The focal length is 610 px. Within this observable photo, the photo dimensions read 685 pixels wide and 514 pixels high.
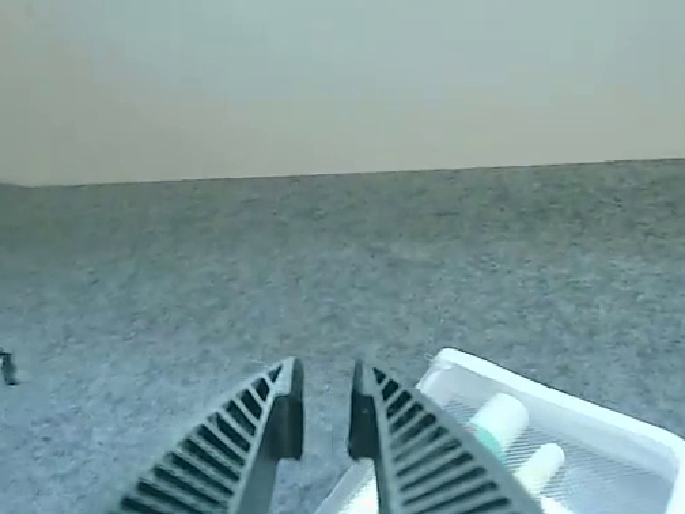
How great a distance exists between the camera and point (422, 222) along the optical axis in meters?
0.44

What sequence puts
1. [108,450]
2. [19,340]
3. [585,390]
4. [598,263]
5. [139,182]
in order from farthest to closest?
1. [139,182]
2. [19,340]
3. [598,263]
4. [108,450]
5. [585,390]

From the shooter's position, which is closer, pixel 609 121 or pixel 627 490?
pixel 627 490

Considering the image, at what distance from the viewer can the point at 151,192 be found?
0.58 meters

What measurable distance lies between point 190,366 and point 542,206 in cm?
25.6

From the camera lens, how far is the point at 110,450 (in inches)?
12.78

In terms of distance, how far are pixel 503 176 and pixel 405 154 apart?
0.272 feet

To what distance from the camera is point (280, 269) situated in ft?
1.40

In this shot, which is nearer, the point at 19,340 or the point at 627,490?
the point at 627,490

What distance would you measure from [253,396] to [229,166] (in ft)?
1.53

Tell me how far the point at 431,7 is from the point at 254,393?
1.227ft

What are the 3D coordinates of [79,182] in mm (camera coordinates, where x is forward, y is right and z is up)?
(635, -270, 76)

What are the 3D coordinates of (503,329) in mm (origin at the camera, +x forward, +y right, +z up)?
(334, 88, -40)

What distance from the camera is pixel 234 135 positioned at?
540 millimetres

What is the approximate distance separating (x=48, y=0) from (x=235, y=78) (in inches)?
6.68

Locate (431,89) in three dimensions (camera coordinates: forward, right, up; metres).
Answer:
(0.462, 0.067, 0.127)

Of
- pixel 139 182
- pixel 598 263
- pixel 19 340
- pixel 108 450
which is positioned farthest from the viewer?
pixel 139 182

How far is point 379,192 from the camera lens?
483 mm

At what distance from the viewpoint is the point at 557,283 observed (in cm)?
35.5

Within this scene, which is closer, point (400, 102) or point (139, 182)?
point (400, 102)

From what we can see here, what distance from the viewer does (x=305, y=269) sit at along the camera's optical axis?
1.380 ft

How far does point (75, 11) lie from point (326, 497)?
0.45 meters

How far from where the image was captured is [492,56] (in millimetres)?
434
